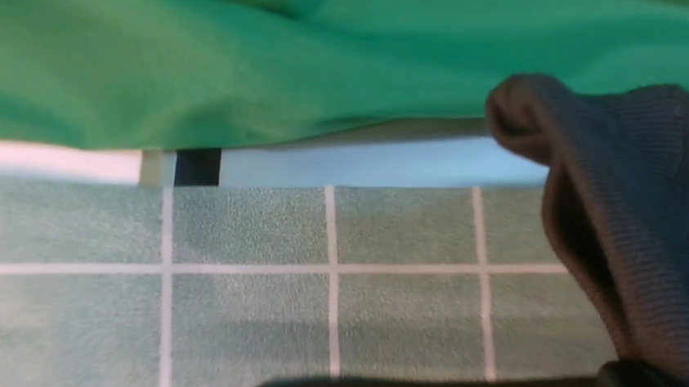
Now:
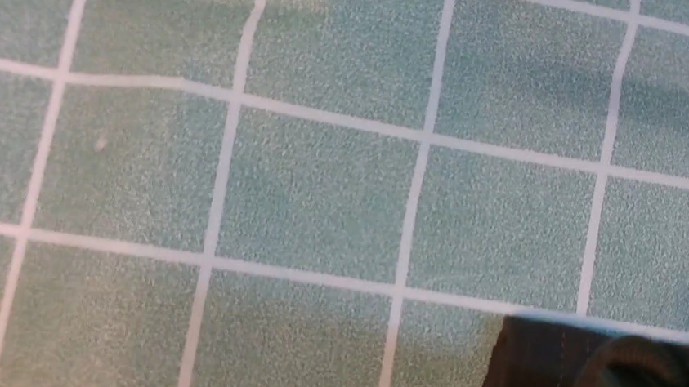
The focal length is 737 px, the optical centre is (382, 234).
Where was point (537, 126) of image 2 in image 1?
[266, 382]
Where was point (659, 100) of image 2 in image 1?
[372, 333]
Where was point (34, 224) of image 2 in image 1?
out of view
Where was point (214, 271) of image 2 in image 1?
out of view
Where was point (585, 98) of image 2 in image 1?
[307, 342]
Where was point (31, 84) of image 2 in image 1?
out of view
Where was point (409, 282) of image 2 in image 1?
out of view
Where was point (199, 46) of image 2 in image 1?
out of view
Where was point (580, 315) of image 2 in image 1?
out of view
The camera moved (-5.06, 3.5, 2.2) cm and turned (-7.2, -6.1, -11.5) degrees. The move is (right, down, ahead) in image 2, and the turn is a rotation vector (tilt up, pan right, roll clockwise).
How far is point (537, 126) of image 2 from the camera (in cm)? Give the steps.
Match in image 1: (266, 382)
Lens distortion: small
Corrected for the turn = (266, 382) rotated by (7.2, 6.1, 11.5) degrees = (329, 269)
Disparity in x = 329 - 537 = -208 px
Pixels from centre = 329 - 382 = -53 px
Depth = (focal length * move right - pixels from centre * move ahead) / disparity = (737 * (-5.06) - (-53) * 2.2) / (-208) = (-3729.22 - (-116.6)) / (-208) = -3612.62 / (-208) = 17.4 cm
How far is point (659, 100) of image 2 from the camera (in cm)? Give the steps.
Match in image 1: (372, 333)
Lens distortion: small
Corrected for the turn = (372, 333) rotated by (7.2, 6.1, 11.5) degrees = (440, 244)
Disparity in x = 440 - 659 = -219 px
Pixels from centre = 440 - 382 = 58 px
Depth = (focal length * move right - pixels from centre * move ahead) / disparity = (737 * (-5.06) - 58 * 2.2) / (-219) = (-3729.22 - 127.6) / (-219) = -3856.82 / (-219) = 17.6 cm
